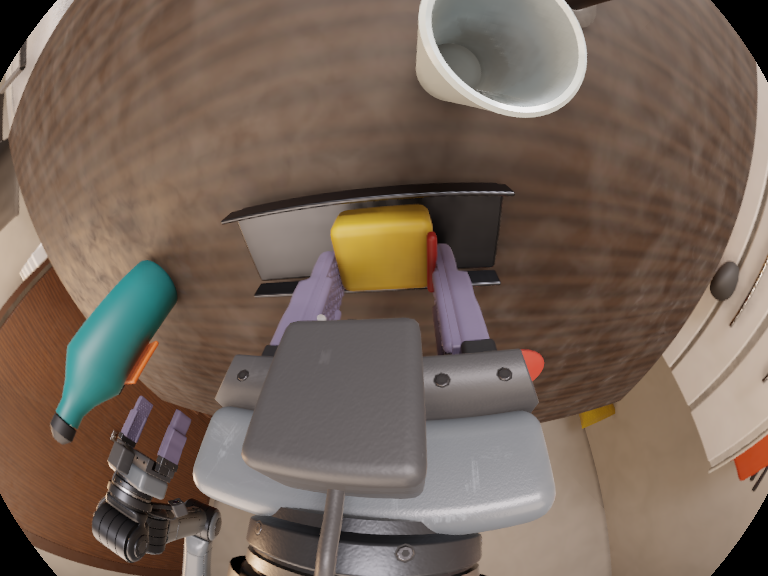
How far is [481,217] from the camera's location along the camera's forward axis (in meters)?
0.153

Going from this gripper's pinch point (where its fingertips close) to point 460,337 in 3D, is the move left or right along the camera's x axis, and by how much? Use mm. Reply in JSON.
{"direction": "right", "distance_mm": 26}

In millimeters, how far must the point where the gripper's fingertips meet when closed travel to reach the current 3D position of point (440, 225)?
43

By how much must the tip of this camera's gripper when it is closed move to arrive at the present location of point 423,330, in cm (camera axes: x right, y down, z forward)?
(3.6, 5.2, 8.3)

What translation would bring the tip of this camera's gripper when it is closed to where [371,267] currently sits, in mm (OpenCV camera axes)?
(-8, 1, -13)

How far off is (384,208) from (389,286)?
4.5cm

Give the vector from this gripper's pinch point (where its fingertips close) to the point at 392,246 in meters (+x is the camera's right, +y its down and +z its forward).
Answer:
(0.003, -0.009, -0.022)

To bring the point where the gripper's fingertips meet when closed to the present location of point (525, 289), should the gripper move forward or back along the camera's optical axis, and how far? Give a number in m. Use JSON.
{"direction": "forward", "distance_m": 0.046}

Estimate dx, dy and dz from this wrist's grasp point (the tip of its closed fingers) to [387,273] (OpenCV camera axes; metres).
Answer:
(0.001, 0.005, -0.011)

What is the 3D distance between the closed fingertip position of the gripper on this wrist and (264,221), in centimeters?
8.8

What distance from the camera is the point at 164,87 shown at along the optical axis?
0.102m

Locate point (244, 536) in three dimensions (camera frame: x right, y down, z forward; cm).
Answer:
(-137.6, 245.1, 148.4)

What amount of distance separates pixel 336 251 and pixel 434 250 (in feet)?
0.172

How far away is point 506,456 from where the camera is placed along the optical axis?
0.046 m

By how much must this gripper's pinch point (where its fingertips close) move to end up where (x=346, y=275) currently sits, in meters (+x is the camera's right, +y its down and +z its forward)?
(-0.023, 0.006, -0.008)

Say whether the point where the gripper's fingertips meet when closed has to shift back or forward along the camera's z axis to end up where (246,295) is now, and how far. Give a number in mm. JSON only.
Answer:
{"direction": "forward", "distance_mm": 66}

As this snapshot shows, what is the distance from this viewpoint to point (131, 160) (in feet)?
0.438

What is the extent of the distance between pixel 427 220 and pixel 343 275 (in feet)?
0.186

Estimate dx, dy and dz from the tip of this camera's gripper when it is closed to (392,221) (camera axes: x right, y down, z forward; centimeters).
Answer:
(0.3, -2.1, -2.7)

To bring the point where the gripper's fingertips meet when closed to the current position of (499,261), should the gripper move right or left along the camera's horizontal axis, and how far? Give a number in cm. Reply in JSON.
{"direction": "right", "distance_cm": 8.8}
